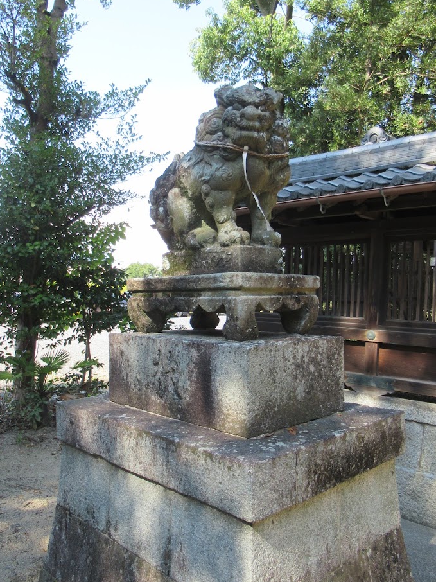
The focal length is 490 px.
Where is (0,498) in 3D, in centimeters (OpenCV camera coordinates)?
(-211, 201, 474)

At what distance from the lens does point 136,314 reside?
2796 millimetres

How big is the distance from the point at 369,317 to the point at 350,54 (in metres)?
11.2

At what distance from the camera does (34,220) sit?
6.15m

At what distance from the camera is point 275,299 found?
7.77 ft

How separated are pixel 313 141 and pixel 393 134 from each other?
6.91 feet

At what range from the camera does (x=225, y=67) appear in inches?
579

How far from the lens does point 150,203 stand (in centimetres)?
299

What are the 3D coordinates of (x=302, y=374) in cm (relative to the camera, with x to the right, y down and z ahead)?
(41, 40, 234)

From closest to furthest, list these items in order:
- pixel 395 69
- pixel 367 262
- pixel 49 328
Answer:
pixel 367 262 → pixel 49 328 → pixel 395 69

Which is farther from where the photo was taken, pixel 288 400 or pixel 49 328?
pixel 49 328

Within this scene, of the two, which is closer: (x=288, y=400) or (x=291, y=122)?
(x=288, y=400)

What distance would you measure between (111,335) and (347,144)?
11.9m

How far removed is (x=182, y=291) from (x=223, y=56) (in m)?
13.9

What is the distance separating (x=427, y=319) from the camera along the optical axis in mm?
4512

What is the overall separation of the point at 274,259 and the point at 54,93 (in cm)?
583

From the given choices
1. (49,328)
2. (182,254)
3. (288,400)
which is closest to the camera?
(288,400)

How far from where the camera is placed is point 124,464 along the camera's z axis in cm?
238

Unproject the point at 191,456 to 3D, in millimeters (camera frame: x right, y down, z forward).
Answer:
(-108, 682, 2005)

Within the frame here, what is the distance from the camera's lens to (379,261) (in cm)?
467

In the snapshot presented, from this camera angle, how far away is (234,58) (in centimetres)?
1443

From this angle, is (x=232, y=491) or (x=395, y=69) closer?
(x=232, y=491)

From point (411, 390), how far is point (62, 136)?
5917mm
